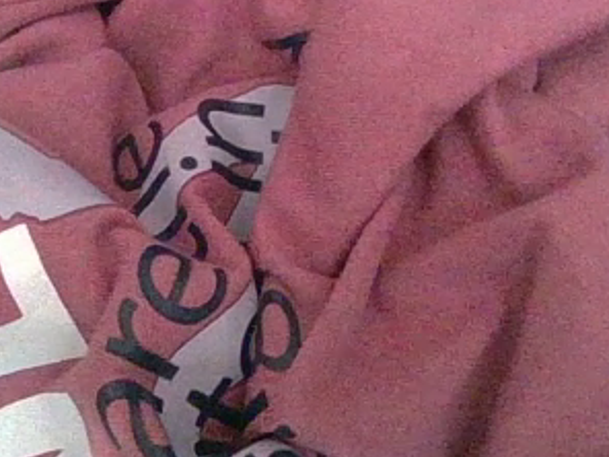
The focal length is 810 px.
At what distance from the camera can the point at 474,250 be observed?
147 mm

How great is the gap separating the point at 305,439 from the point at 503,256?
1.86 inches

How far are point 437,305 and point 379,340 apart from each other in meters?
0.012

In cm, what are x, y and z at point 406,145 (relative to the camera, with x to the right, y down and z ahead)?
(1.8, -1.5, 14.6)

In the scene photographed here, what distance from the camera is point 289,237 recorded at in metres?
0.155

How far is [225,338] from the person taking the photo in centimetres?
14.7

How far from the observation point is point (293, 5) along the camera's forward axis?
0.160 m

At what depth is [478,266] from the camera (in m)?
0.148

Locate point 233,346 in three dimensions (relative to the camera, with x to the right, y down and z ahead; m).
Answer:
(-0.013, 0.021, 0.149)

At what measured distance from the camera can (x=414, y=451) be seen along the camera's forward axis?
0.150 m

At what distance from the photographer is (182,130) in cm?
16.3

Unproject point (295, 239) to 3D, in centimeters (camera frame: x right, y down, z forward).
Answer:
(-0.2, 0.2, 15.4)

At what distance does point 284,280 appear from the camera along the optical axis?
152mm

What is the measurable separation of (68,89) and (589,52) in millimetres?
104

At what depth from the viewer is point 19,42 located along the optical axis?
15.4cm
